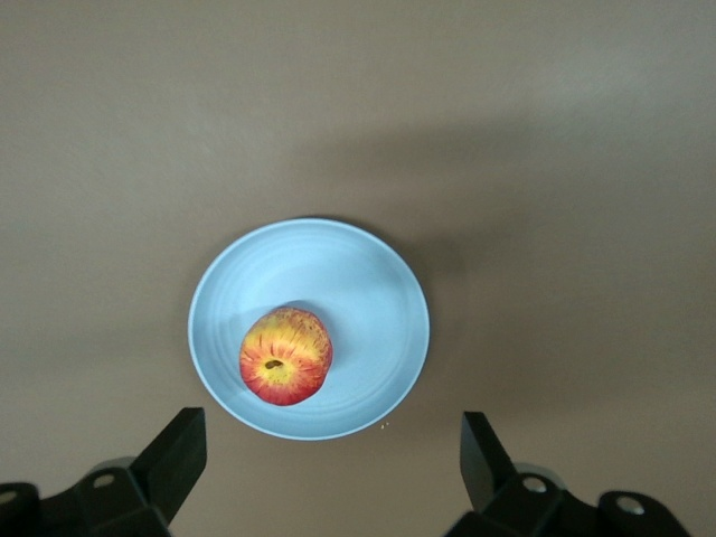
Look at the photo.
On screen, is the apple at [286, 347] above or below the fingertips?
above
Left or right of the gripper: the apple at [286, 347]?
left
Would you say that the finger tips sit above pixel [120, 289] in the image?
no
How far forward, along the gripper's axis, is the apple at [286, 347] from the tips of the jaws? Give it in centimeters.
15.6 cm
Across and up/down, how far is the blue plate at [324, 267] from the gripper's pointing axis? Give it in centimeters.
left 2.1 cm and up 4.9 cm
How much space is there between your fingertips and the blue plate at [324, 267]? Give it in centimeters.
21.1 cm
